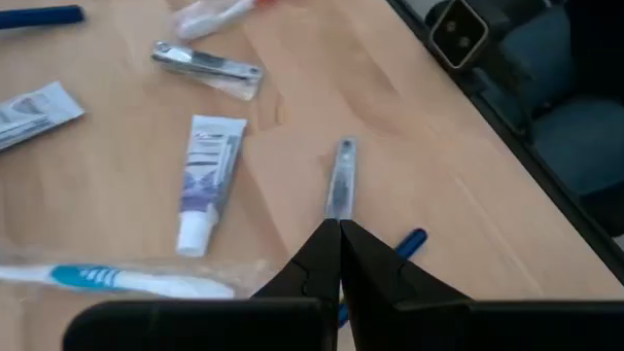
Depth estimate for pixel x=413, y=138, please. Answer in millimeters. 256 millimeters
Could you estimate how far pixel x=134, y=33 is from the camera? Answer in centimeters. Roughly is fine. 26 centimeters
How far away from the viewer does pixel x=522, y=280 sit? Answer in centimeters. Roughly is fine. 21 centimeters
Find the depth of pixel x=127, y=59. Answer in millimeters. 252 millimeters
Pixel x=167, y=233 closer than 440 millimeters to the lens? yep
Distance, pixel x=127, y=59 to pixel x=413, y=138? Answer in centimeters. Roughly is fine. 23 centimeters
